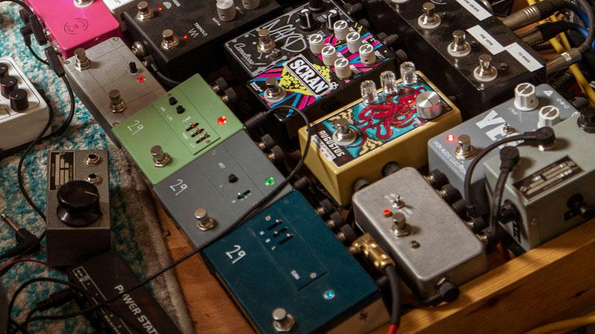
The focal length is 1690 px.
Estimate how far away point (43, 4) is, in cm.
154.1
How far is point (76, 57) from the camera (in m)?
1.474
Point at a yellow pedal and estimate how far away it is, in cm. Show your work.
Position in the image: (376, 130)
Endpoints: (312, 172), (443, 93)
Apparent size = sqrt((443 - 312)^2 + (172 - 93)^2) = 153 px
True size ≈ 12.2 cm
Depth = focal length * true size / apparent size = 1690 * 12.2 / 153 = 134.8 cm
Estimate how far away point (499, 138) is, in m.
1.307
